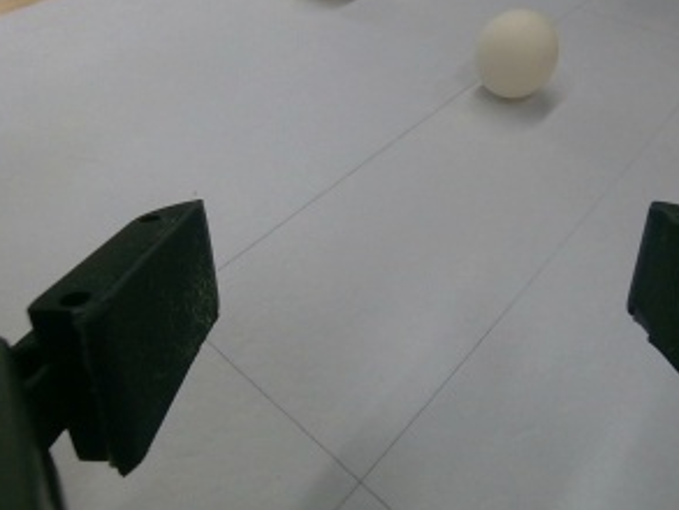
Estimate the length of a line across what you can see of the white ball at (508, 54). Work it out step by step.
Physical size ≈ 3.7 cm
Edges: (476, 54), (557, 54)
Size in pixels = 557 - 476 = 81 px
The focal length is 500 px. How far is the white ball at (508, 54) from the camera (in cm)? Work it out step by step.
Depth = focal length * physical size / size in pixels = 500 * 3.7 / 81 = 22.8 cm
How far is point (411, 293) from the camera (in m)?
0.175
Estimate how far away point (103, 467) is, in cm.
13.8
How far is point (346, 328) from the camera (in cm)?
16.6
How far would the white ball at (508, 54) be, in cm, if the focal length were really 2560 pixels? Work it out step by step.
Depth = focal length * physical size / size in pixels = 2560 * 3.7 / 81 = 116.9 cm
